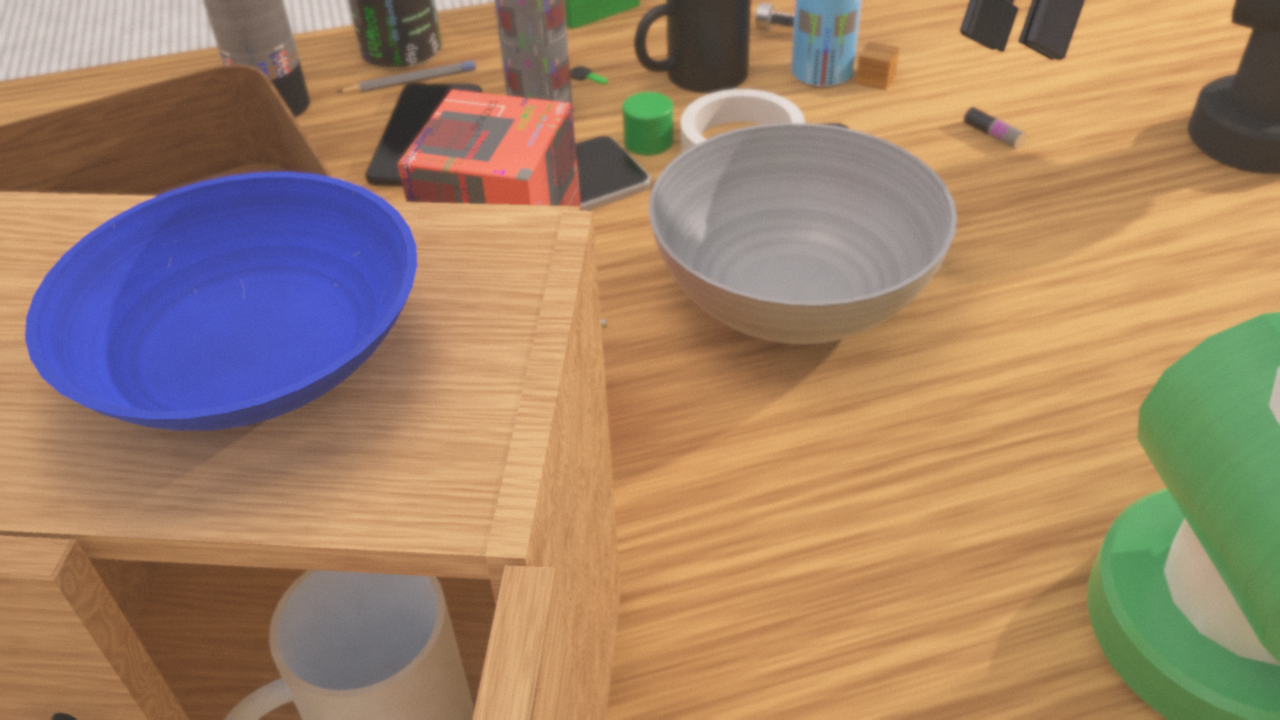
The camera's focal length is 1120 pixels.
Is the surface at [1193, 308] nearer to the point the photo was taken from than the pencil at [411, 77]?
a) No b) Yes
b
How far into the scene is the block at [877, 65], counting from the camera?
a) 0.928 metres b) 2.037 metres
a
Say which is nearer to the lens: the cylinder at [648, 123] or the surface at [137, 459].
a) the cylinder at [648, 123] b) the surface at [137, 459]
b
